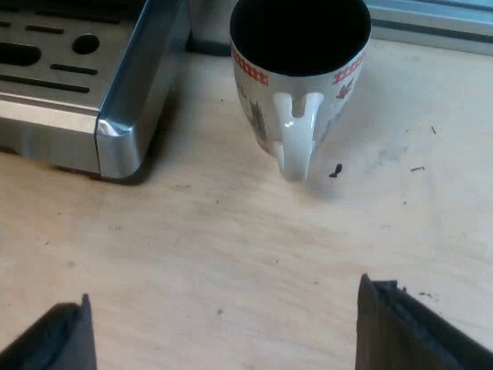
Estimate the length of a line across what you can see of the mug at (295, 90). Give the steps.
True span ≈ 7.1 cm
Opposite edges: (237, 90), (354, 90)
Span in the image = 354 − 237 = 117 px
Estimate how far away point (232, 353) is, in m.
0.33
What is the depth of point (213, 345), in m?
0.33
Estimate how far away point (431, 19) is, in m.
0.42
